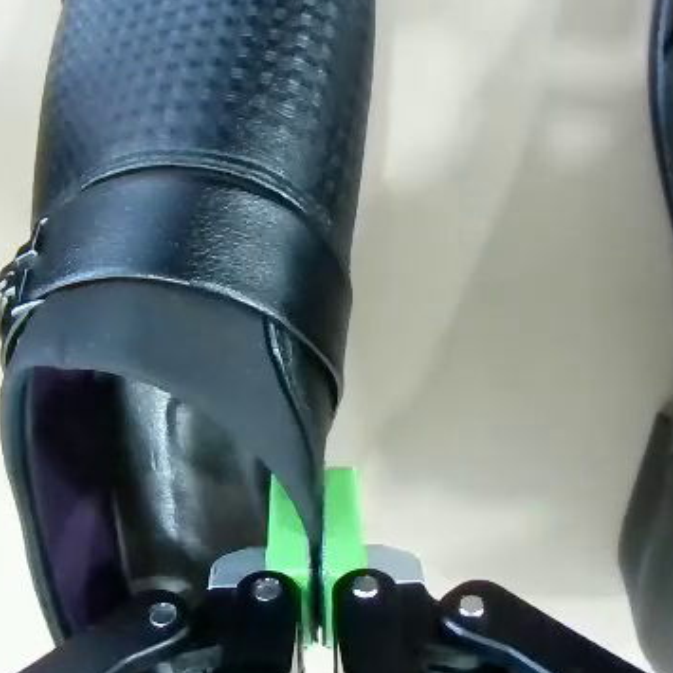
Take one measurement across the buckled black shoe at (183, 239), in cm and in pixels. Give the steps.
True size ≈ 6.3 cm
Edge pixels: (36, 226), (347, 255)
Apparent size = √((347 - 36)² + (255 - 226)²) = 312 px
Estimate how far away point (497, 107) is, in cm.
18.4
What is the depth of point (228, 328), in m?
0.114
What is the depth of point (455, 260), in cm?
19.8
